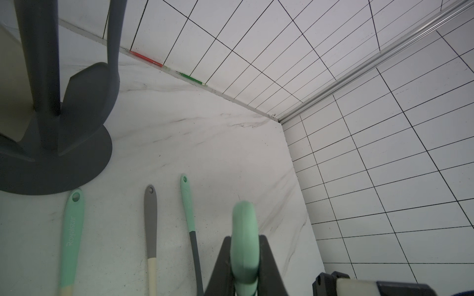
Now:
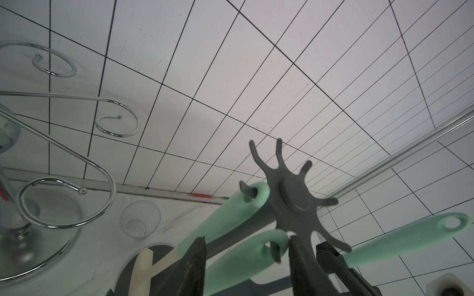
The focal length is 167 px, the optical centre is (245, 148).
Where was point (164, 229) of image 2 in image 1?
[79, 66]
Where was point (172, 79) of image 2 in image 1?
out of view
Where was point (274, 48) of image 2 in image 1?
out of view
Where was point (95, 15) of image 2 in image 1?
out of view
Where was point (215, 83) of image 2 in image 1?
out of view
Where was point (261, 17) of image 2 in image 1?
out of view
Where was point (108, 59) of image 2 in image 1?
out of view
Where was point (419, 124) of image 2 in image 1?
out of view
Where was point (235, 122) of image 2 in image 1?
out of view
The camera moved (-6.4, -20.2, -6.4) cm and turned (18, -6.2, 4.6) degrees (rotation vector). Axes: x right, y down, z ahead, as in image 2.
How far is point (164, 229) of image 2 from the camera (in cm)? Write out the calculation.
In image 1: (79, 66)
Lens distortion: small, but non-square pixels can throw off triangulation
Estimated depth ≈ 41.6 cm
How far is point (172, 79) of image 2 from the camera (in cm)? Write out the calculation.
In image 1: out of view, so can't triangulate
Estimated depth ≈ 30.9 cm
